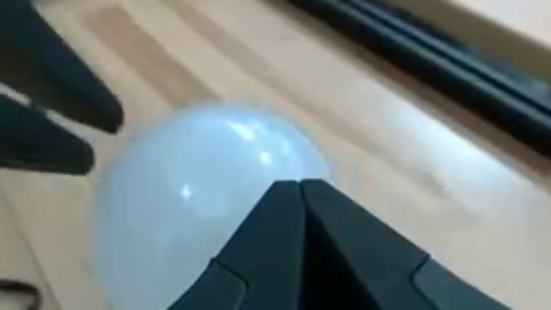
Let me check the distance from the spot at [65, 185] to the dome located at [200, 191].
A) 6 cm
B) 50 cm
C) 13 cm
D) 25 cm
D
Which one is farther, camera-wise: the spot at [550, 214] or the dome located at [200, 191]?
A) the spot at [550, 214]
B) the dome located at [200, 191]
A
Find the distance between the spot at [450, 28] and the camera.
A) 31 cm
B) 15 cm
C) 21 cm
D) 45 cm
D
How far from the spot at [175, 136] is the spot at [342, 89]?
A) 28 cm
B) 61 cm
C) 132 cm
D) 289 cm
A
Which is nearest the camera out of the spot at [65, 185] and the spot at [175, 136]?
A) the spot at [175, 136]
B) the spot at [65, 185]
A
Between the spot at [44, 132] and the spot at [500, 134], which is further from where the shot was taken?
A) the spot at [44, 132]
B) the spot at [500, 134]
B
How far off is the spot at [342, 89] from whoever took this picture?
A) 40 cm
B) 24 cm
A
